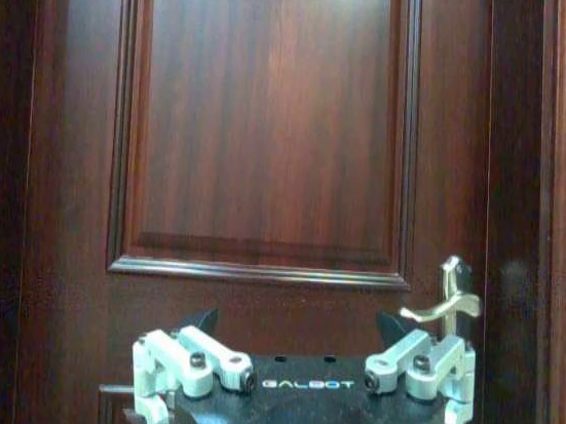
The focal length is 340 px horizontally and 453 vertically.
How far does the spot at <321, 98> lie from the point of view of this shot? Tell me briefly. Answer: Somewhere near 496 mm.
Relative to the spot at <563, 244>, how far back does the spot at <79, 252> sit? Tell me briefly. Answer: I'd say 73 mm.
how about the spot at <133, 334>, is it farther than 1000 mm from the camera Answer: No.
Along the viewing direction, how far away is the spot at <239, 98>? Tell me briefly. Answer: That's 489 mm.
